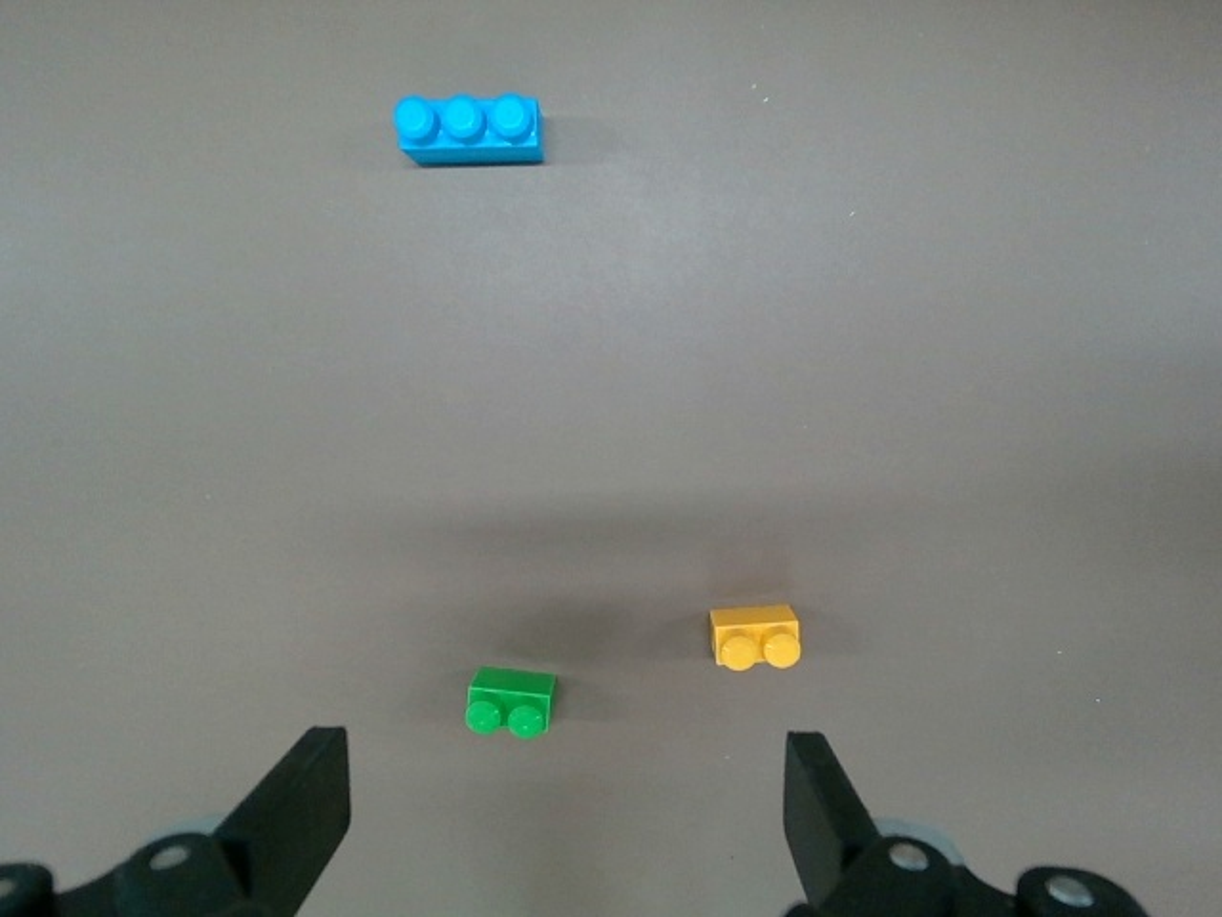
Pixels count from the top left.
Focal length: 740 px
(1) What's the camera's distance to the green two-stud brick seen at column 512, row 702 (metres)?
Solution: 0.554 metres
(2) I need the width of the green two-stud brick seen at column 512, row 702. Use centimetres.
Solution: 6.5 centimetres
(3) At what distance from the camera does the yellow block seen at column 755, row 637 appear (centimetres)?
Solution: 54.4 centimetres
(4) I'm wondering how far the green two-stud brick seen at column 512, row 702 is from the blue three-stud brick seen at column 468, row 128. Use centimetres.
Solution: 40.5 centimetres
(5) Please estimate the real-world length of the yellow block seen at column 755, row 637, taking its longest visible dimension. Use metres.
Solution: 0.065 metres
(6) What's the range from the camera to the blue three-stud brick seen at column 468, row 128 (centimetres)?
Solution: 48.4 centimetres
